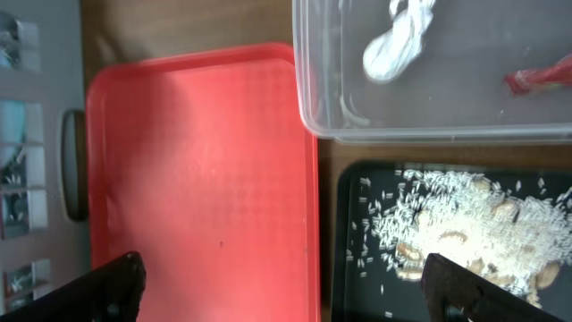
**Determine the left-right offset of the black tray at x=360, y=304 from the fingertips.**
Around 0.078 m to the right.

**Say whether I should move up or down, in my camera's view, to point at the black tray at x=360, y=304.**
Needs to go down.

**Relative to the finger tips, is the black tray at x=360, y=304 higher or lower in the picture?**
In the picture, the black tray at x=360, y=304 appears lower than the finger tips.

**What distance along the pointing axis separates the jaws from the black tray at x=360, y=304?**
Approximately 0.136 m.

